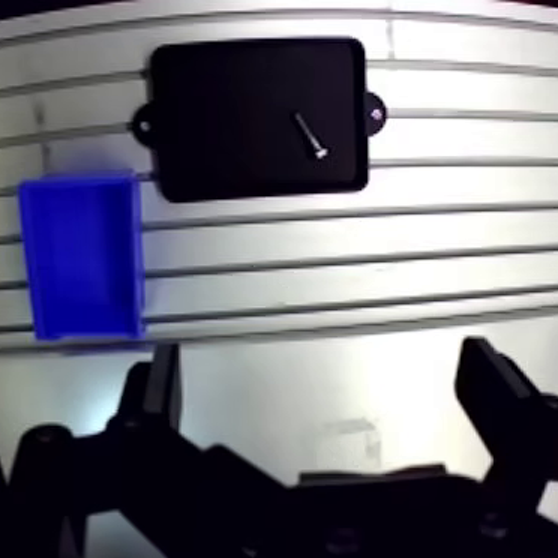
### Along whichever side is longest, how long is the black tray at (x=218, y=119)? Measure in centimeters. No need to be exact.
Estimated 24 centimeters.

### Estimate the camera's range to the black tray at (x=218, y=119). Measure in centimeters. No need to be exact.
I'd estimate 52 centimeters.

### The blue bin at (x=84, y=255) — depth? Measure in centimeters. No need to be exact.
I'd estimate 57 centimeters.

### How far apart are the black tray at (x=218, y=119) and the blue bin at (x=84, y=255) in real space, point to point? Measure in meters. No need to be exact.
Just about 0.19 meters.

